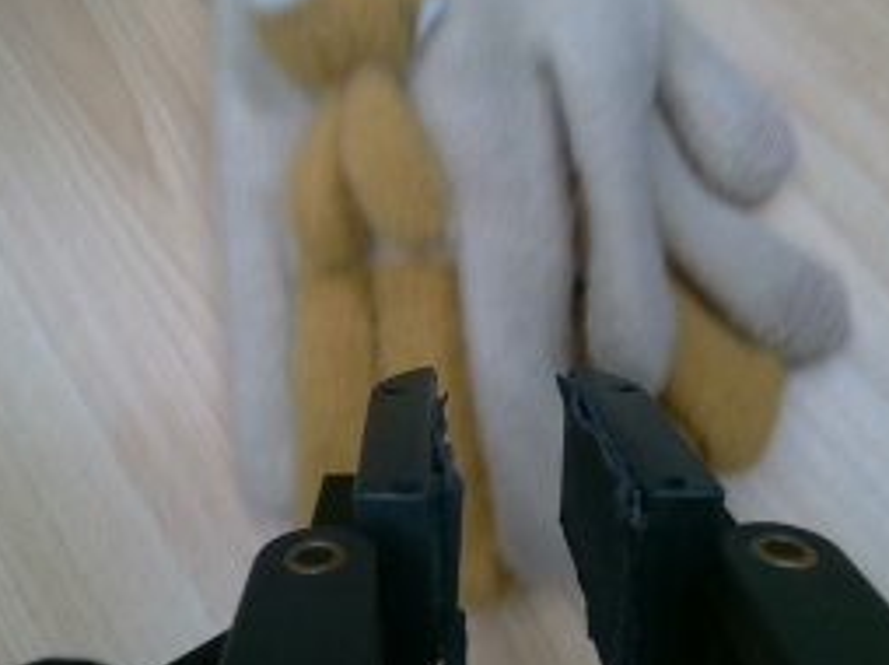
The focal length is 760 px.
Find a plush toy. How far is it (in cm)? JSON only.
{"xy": [425, 218], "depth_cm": 11.7}
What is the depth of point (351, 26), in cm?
12.7
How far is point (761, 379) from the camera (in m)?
0.13
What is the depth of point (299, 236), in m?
0.13
